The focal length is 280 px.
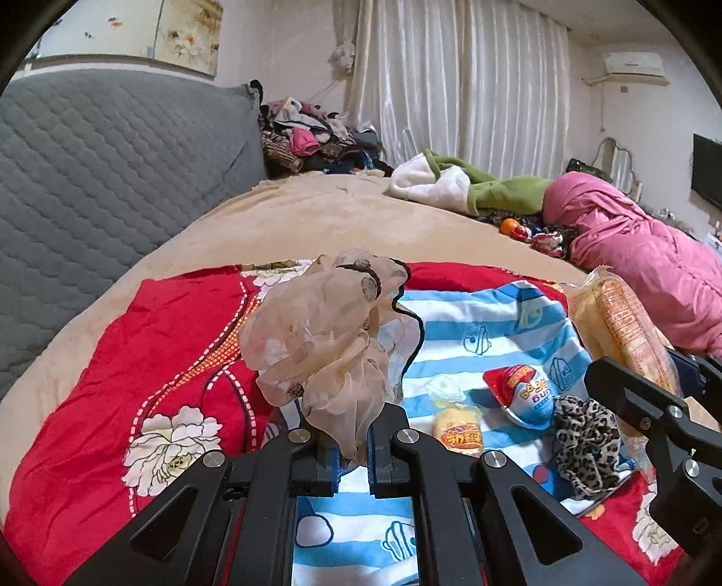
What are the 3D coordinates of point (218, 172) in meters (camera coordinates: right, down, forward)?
(-0.540, -0.531, 0.900)

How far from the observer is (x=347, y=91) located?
188.7 cm

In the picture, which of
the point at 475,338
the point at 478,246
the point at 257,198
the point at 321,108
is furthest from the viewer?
the point at 321,108

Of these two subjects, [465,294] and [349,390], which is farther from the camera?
[465,294]

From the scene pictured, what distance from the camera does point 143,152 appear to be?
49.4cm

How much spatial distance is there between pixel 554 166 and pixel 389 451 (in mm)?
3268

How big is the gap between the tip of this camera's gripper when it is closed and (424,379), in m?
0.15

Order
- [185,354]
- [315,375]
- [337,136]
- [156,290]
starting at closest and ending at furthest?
[315,375] < [185,354] < [156,290] < [337,136]

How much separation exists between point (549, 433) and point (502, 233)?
65.6cm

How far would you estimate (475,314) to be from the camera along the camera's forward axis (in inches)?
11.23

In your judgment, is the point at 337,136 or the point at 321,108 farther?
the point at 321,108

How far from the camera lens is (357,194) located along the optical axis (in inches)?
37.41

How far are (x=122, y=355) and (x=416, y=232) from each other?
620 mm

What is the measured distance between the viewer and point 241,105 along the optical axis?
1063 mm

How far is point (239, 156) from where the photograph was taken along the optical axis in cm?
106.0

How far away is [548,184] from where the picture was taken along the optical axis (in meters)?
0.64

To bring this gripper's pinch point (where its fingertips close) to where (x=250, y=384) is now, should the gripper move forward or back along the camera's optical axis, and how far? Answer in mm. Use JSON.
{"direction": "forward", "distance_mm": 108}

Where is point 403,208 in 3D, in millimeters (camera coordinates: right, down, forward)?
(145, -312, 816)

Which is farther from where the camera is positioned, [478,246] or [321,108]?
[321,108]

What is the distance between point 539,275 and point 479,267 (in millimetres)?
217

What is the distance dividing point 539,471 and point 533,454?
0.060 feet

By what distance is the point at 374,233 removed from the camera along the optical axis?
60.4cm

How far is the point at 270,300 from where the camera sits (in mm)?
79

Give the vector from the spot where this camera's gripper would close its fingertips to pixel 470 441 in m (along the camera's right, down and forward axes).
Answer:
(0.083, 0.062, 0.045)

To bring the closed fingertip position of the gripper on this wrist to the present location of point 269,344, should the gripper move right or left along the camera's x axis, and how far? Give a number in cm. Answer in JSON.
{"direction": "left", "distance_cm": 2.5}

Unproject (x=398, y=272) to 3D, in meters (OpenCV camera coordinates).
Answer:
(0.017, -0.015, 0.115)

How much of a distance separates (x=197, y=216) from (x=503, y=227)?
0.96m
